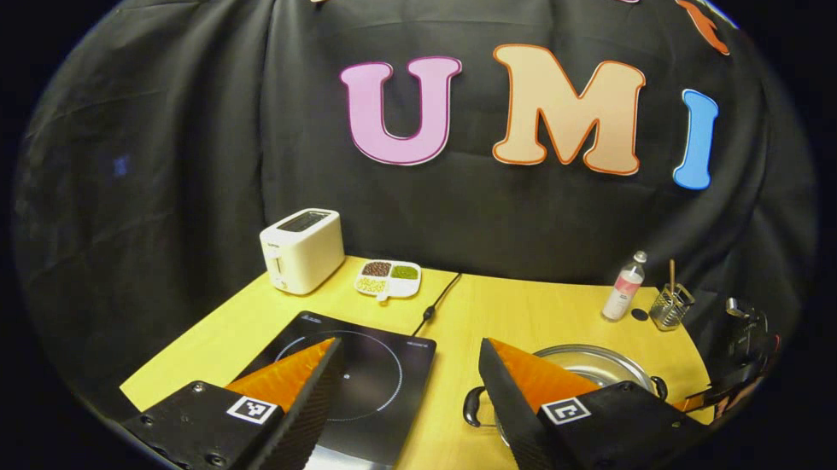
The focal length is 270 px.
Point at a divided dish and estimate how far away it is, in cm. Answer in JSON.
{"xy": [387, 279], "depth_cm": 64.0}
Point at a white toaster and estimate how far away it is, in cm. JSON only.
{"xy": [301, 249], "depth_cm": 53.7}
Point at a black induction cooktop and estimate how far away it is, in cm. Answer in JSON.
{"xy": [378, 391], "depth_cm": 30.6}
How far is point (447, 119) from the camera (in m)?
0.536
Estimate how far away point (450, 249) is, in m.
0.667
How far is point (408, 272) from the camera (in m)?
0.668
